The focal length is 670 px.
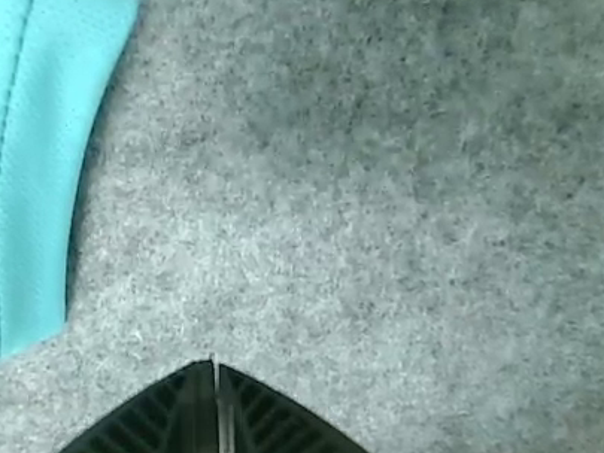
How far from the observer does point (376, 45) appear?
158mm

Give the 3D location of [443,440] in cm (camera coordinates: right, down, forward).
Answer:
(4.1, 6.2, 19.4)

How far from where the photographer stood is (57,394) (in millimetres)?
181

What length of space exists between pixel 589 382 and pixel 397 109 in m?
0.096

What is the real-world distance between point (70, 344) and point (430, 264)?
3.85 inches

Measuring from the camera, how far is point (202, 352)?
180 mm

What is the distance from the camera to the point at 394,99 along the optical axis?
162mm

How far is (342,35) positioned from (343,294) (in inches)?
2.54

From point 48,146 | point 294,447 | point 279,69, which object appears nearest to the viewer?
point 294,447

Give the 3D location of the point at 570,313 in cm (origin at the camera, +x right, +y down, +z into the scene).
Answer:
(7.1, 2.3, 18.4)

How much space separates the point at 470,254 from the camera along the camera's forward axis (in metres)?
0.177

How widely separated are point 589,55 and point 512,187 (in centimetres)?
3.4

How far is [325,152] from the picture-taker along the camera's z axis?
0.165m

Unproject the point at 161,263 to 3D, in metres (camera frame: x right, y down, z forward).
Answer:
(-0.036, 0.009, 0.171)

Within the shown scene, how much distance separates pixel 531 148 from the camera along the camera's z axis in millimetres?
169

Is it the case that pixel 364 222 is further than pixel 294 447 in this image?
Yes

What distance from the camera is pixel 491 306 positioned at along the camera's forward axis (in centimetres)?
18.2

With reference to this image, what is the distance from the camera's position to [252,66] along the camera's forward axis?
6.18 inches

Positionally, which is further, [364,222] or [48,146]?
[364,222]

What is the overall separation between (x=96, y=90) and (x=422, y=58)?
0.074 m

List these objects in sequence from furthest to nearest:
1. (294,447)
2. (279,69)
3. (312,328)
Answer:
1. (312,328)
2. (279,69)
3. (294,447)

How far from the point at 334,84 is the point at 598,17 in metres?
0.060
